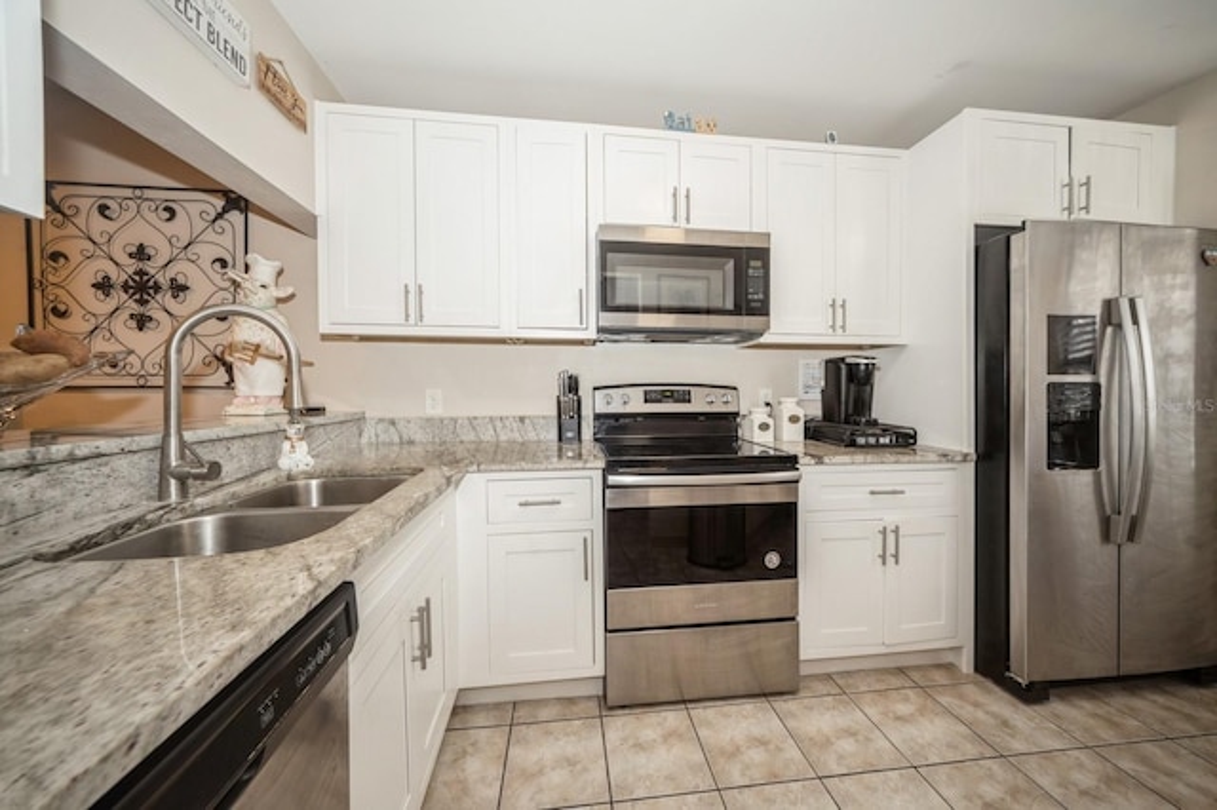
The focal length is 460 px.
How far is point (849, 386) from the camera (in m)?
2.303
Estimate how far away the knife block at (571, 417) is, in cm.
218.4
